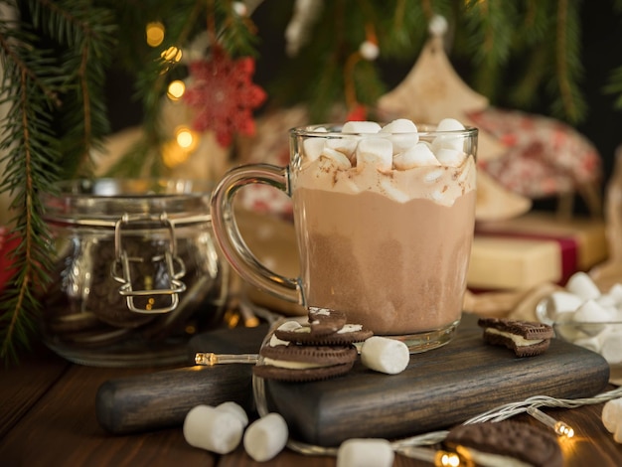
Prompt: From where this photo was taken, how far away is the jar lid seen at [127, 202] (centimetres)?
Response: approximately 61 centimetres

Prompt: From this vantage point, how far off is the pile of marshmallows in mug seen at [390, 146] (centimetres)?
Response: approximately 53 centimetres

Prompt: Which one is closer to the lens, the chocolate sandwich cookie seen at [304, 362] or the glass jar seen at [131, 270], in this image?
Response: the chocolate sandwich cookie

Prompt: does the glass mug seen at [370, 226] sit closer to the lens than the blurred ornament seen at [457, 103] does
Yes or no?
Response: yes

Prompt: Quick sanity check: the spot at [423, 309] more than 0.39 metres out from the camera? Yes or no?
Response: yes

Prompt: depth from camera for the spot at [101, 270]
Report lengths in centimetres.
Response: approximately 60 centimetres

